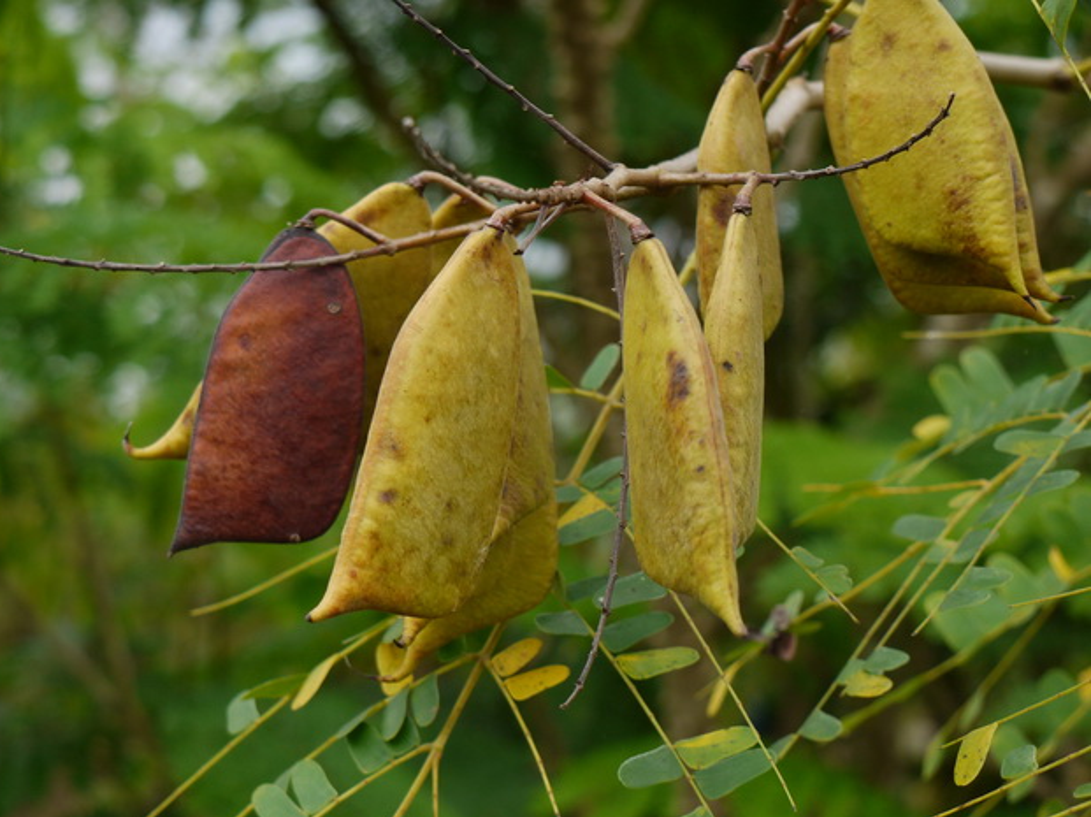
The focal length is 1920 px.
distance the yellow seed pod near 517,513 to the green leaf near 656,661: 0.08 metres
object length the yellow seed pod near 517,513: 0.11 metres
the reddish-brown pod near 276,404 width across: 0.04 metres
the green leaf near 656,661 real-world length: 0.02 metres
the reddish-brown pod near 276,404 overall length: 0.08 metres
